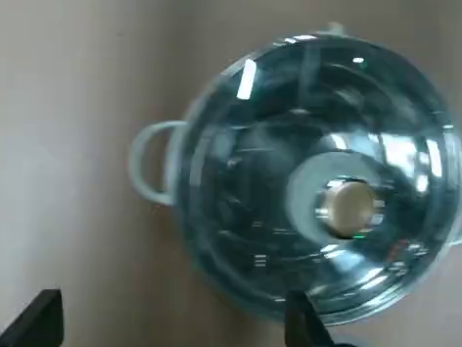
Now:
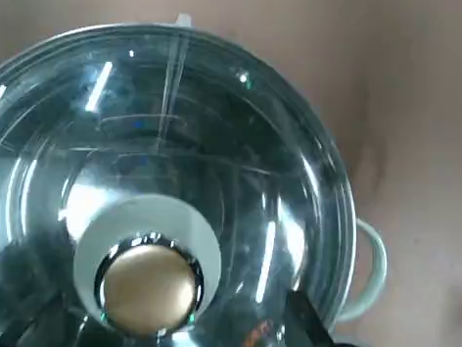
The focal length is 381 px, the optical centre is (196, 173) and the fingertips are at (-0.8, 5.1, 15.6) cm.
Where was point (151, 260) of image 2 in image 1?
[355, 189]
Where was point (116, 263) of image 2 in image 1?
[336, 194]
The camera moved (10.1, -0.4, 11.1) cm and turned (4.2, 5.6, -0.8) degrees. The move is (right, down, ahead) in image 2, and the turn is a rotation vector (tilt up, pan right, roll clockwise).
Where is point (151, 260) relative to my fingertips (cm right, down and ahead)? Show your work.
Match in image 1: (355, 189)
Lens distortion: small
Without the rotation = (355, 189) rotated by (-4.2, -5.6, 0.8) degrees = (313, 218)
Parallax in x = 313 - 151 = 162 px
Pixels from centre = 313 - 196 = 117 px
Depth = (focal length × move right - pixels from centre × move ahead) / parallax = (381 × 10.1 - 117 × 11.1) / 162 = (3848.1 - 1298.7) / 162 = 2549.4 / 162 = 15.7 cm
Right of the camera = (x - centre x) × depth / focal length = (151 - 196) × 15.7 / 381 = -1.9 cm
Down from the camera = (y - centre y) × depth / focal length = (260 - 173) × 15.7 / 381 = 3.6 cm
From the fingertips = (right, down, depth) - fingertips = (-1.9, 3.6, 15.7) - (-0.8, 5.1, 15.6) = (-1.1, -1.5, 0.1) cm
Between the fingers? maybe
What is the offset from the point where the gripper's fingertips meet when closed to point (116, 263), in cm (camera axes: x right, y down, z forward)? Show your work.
Match in image 1: (336, 194)
Lens distortion: small
Without the rotation = (336, 194) rotated by (-4.2, -5.6, 0.8) degrees = (295, 223)
Parallax in x = 295 - 116 = 179 px
Pixels from centre = 295 - 196 = 99 px
Depth = (focal length × move right - pixels from centre × move ahead) / parallax = (381 × 10.1 - 99 × 11.1) / 179 = (3848.1 - 1098.9) / 179 = 2749.2 / 179 = 15.4 cm
Right of the camera = (x - centre x) × depth / focal length = (116 - 196) × 15.4 / 381 = -3.2 cm
Down from the camera = (y - centre y) × depth / focal length = (263 - 173) × 15.4 / 381 = 3.6 cm
From the fingertips = (right, down, depth) - fingertips = (-3.2, 3.6, 15.4) - (-0.8, 5.1, 15.6) = (-2.4, -1.5, -0.2) cm
Between the fingers? maybe
